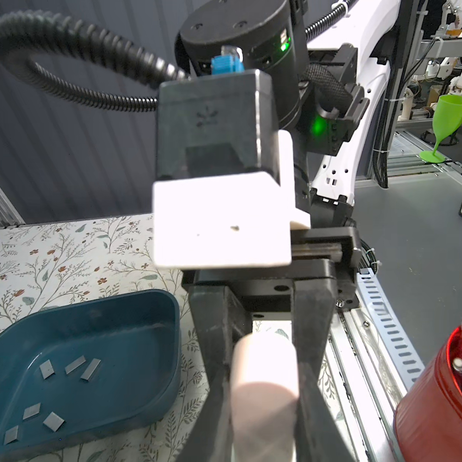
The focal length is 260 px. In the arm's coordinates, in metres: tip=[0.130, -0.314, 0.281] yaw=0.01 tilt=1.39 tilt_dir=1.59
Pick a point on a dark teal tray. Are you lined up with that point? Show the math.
Dark teal tray: pixel (124, 329)
Spot straight below the gripper: (260, 381)
Gap right in the picture: about -0.238 m
Gap up in the picture: about 0.200 m
Picture right, in the arm's axes = (cos(yaw), sin(yaw)) = (cos(0.01), sin(0.01)) = (1.000, 0.010)
Picture up, in the arm's axes = (-sin(yaw), cos(yaw)) = (-0.010, 1.000)
Move = gap right * picture right + gap up * picture up = -0.238 * (1.000, 0.010) + 0.200 * (-0.010, 1.000) = (-0.240, 0.198) m
New position = tip + move = (0.130, -0.314) + (-0.240, 0.198) = (-0.110, -0.116) m
Length of the move = sqrt((-0.240)^2 + 0.198^2) = 0.311 m
Lined up (within 0.02 m)? 0.311 >= 0.02, so no
